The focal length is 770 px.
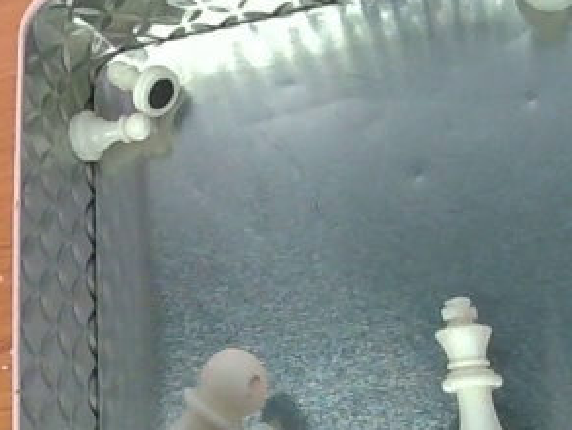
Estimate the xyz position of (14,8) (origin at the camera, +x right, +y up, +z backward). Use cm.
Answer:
(-9.8, 7.5, -26.6)

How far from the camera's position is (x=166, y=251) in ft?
0.752

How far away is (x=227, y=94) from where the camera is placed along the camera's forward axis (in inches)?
9.27

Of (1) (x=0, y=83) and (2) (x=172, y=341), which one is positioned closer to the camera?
(2) (x=172, y=341)

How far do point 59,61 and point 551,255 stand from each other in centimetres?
14.6

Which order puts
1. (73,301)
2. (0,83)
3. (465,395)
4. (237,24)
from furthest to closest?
1. (0,83)
2. (237,24)
3. (73,301)
4. (465,395)

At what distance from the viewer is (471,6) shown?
223 mm

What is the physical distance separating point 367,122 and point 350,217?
0.028 meters

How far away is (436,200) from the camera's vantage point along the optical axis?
8.46 inches

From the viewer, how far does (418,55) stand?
224 mm

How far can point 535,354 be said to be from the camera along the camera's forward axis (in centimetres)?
20.1

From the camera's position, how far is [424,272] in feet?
0.694

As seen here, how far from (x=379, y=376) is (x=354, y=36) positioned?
9.7 centimetres

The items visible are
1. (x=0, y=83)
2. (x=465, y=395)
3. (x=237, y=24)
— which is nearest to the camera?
(x=465, y=395)

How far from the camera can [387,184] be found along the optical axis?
219 mm

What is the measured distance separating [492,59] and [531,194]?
39mm

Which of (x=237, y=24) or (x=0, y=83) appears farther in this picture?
(x=0, y=83)

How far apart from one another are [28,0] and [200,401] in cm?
21.7

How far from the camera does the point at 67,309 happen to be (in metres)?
0.212

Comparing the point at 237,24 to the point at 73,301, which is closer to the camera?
the point at 73,301

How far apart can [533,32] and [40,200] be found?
0.463 feet

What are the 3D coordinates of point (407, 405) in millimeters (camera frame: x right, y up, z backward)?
(30, -49, -205)

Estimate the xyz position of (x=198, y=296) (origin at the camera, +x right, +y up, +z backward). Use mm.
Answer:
(-26, -24, -224)
